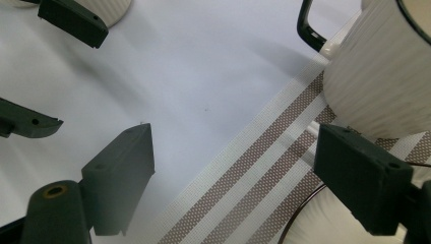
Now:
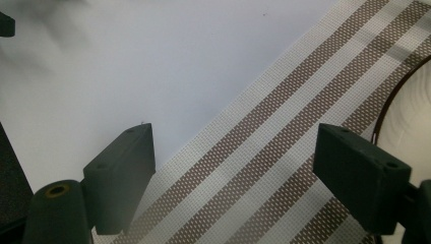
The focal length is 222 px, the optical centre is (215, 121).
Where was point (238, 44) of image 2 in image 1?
[182, 139]
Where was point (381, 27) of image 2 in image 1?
[299, 132]
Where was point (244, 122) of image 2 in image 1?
[184, 219]
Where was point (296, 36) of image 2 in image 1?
[232, 134]
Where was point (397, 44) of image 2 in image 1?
[310, 149]
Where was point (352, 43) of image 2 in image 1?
[276, 144]
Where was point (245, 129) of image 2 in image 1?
[185, 226]
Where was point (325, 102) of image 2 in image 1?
[251, 201]
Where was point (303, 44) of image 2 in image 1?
[237, 143]
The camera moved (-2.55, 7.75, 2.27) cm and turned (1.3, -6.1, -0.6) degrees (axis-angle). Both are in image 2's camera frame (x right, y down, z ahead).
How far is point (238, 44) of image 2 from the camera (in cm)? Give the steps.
In image 1: (182, 139)
Lens distortion: small
With the camera's turn undone = (182, 139) rotated by (-1.3, 6.1, 0.6) degrees = (206, 144)
Disparity in y = 144 - 44 = 100 px
Pixels from centre = 144 - 121 = 23 px
Depth = (focal length × move down - pixels from centre × move ahead) / disparity = (222 × 7.75 - 23 × 2.27) / 100 = (1720.5 - 52.21) / 100 = 1668.29 / 100 = 16.7 cm
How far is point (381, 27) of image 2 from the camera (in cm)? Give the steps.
In image 1: (299, 132)
Lens distortion: small
With the camera's turn undone = (299, 132) rotated by (-1.3, 6.1, 0.6) degrees = (327, 139)
Disparity in y = 139 - 27 = 112 px
Pixels from centre = 139 - 121 = 18 px
Depth = (focal length × move down - pixels from centre × move ahead) / disparity = (222 × 7.75 - 18 × 2.27) / 112 = (1720.5 - 40.86) / 112 = 1679.64 / 112 = 15.0 cm
